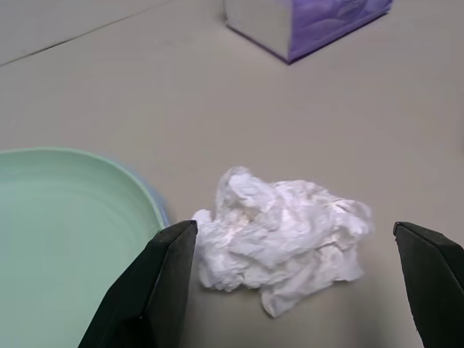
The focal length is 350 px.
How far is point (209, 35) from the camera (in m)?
0.319
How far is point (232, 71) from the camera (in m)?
0.280
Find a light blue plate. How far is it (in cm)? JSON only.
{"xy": [159, 212], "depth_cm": 16.8}
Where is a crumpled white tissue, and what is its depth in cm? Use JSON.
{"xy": [280, 238], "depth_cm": 14.8}
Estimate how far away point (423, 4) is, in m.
0.320
